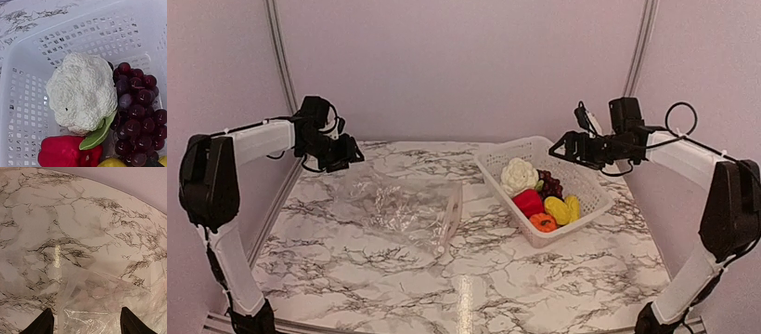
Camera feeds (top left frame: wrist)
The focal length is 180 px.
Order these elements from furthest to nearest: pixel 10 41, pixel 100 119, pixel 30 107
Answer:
pixel 10 41, pixel 30 107, pixel 100 119

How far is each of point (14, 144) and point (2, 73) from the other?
0.362ft

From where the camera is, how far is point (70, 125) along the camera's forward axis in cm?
23.8

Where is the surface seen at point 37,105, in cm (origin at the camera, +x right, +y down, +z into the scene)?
(-7.7, 3.8, 29.9)

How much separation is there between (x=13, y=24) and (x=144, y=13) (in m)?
0.385

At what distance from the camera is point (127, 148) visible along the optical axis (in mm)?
215

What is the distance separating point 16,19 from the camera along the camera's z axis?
18.98 inches

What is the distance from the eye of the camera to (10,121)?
24.8cm

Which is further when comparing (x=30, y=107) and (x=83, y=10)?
(x=30, y=107)

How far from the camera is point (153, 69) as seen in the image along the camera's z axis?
0.286m

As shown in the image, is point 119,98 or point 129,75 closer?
point 119,98

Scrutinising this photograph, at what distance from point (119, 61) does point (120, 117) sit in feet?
0.386

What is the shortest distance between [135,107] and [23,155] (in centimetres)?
17.2

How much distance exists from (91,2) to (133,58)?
17.6cm

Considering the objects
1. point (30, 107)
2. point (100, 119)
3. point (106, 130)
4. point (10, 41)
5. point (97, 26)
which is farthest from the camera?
point (10, 41)

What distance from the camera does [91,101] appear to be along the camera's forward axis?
0.214 m

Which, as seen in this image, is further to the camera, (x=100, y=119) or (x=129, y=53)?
(x=129, y=53)

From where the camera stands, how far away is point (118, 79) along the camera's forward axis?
252 millimetres

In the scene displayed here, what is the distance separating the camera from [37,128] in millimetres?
284

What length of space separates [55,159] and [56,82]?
0.331 feet

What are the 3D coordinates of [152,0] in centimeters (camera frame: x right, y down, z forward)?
(9.1, -10.7, 20.9)

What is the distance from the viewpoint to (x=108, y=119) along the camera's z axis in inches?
9.02

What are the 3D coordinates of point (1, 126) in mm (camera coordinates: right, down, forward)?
(-114, 60, 231)
